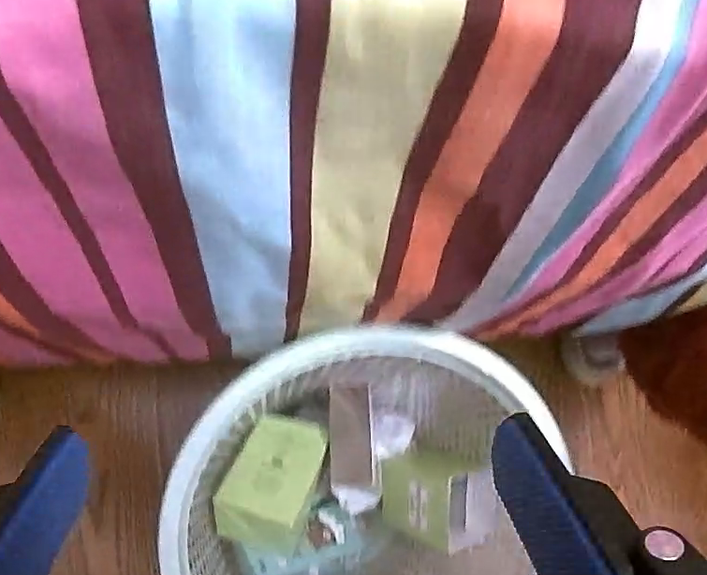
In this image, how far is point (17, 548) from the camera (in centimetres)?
7.2

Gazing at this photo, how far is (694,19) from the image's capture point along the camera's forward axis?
0.402 ft

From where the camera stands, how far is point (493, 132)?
156 millimetres

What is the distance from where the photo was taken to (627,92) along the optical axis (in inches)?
5.65

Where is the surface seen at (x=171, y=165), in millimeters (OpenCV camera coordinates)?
(-47, -32, 144)

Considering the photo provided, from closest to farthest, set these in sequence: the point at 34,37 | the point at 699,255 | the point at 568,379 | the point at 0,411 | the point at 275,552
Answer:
the point at 34,37 < the point at 699,255 < the point at 275,552 < the point at 0,411 < the point at 568,379

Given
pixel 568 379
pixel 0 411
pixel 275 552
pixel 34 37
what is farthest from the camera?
pixel 568 379

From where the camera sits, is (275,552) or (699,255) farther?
(275,552)

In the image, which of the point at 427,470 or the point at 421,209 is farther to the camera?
the point at 427,470

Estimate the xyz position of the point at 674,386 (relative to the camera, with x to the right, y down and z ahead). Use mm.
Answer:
(256, 77, 400)

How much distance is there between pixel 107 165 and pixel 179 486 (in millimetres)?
203

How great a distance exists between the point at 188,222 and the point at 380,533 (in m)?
0.37

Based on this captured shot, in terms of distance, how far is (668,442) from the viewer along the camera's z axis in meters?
0.60

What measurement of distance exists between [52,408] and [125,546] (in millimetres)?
151

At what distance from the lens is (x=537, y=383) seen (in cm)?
58.0

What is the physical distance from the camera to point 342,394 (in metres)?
0.41

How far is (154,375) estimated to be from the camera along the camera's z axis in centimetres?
52.1

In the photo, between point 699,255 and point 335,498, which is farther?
point 335,498

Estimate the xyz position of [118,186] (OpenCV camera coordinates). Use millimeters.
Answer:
(-65, -28, 149)

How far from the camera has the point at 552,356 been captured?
0.59m

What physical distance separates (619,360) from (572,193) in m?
0.41

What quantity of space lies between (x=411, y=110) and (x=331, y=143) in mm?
24

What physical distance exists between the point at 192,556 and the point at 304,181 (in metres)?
0.24
